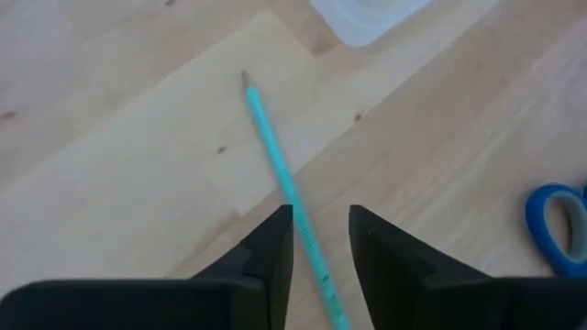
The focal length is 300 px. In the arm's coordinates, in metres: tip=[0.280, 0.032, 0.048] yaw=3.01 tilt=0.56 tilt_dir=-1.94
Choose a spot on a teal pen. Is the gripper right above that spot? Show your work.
Teal pen: pixel (306, 229)
Going straight down, the gripper lands at: (300, 221)
Error right in the image ≈ 0.004 m
Error up in the image ≈ -0.005 m
Image right, in the arm's axes = (cos(yaw), sin(yaw)) = (cos(3.01), sin(3.01)) = (-0.991, 0.131)
Image up, in the arm's axes = (-sin(yaw), cos(yaw)) = (-0.131, -0.991)
Move = error right * image right + error up * image up = 0.004 * (-0.991, 0.131) + (-0.005) * (-0.131, -0.991) = (-0.003, 0.005) m
Target = tip + move = (0.280, 0.032) + (-0.003, 0.005) = (0.277, 0.037) m
Distance to move = sqrt((-0.003)^2 + 0.005^2) = 0.006 m
Lined up (within 0.02 m)? 0.006 < 0.02, so yes
